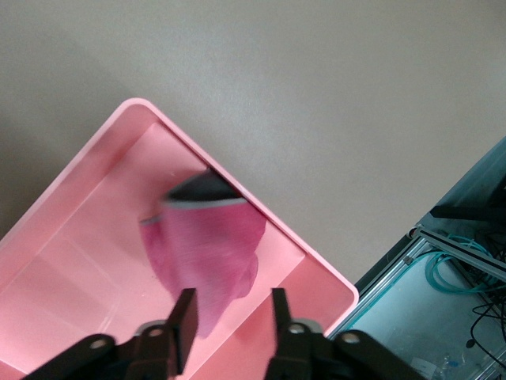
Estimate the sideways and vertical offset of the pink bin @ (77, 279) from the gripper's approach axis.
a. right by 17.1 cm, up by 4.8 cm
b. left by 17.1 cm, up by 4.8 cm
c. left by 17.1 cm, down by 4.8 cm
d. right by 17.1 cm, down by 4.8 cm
c.
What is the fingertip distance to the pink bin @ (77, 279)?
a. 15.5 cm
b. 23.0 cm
b.
